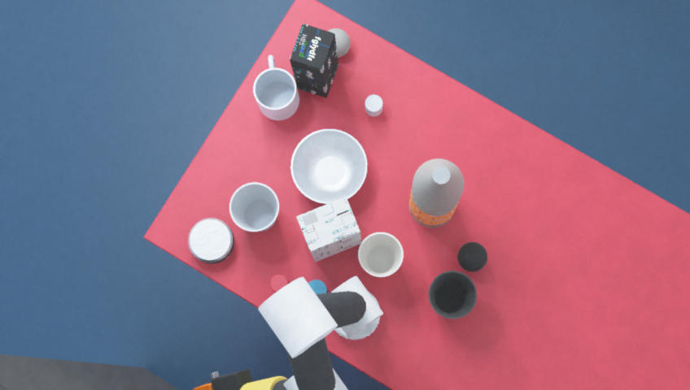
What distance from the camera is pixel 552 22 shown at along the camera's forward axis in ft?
9.899

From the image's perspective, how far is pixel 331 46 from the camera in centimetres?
201.5

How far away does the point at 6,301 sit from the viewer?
2927 millimetres

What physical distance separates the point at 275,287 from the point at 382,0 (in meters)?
1.237

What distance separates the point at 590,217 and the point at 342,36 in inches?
23.15

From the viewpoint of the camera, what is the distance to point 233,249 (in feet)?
7.002

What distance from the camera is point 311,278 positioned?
2.127m

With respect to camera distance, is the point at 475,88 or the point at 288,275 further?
the point at 475,88

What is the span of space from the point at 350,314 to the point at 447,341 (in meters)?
0.422

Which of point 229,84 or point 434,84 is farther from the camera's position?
point 229,84

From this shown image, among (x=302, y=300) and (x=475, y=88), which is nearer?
(x=302, y=300)

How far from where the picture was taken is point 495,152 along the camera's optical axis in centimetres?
215.9

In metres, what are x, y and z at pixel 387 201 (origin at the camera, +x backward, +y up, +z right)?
(-2.148, -0.012, 0.082)

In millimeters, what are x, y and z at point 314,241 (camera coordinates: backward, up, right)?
(-1973, -83, -54)

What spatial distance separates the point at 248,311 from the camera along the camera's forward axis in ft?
9.532

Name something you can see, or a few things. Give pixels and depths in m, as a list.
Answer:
- box [314, 60]: 1.994 m
- can [211, 240]: 2.109 m

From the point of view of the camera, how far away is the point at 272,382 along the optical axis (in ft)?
5.539

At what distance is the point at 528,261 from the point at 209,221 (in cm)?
61.0
